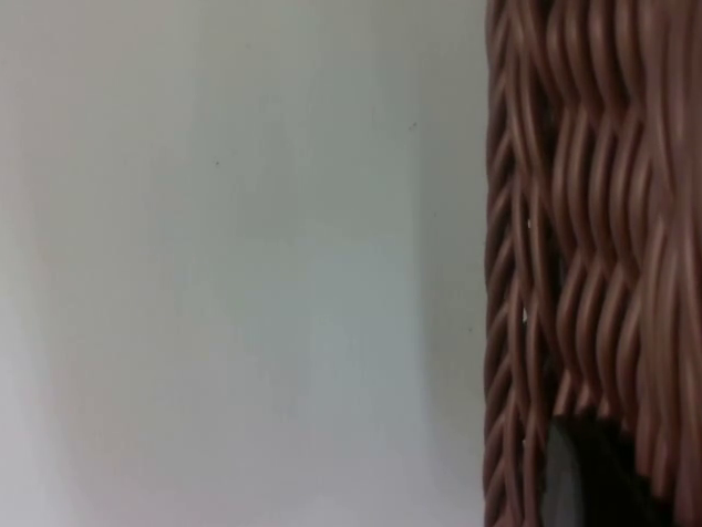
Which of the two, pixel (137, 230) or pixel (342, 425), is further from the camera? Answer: Pixel (342, 425)
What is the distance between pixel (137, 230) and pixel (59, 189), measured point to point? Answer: Approximately 1.1 in
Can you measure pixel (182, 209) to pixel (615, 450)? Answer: Approximately 6.3 in
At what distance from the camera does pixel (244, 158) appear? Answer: Approximately 9.5 in
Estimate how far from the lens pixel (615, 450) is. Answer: Approximately 4.9 in
